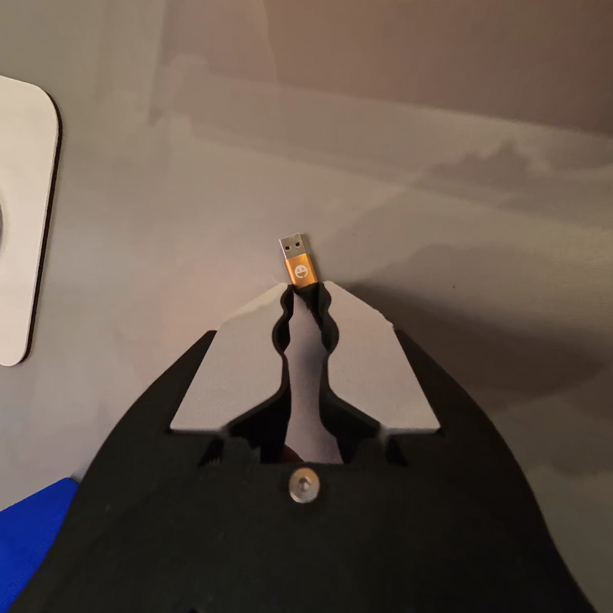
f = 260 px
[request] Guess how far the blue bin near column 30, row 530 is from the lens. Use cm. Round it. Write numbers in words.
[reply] Eighteen centimetres.
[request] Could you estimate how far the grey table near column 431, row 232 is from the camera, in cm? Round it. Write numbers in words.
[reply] Thirteen centimetres.
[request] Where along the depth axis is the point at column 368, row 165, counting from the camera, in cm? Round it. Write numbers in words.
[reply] Thirteen centimetres.
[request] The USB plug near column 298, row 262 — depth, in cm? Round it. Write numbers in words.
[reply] Fourteen centimetres.
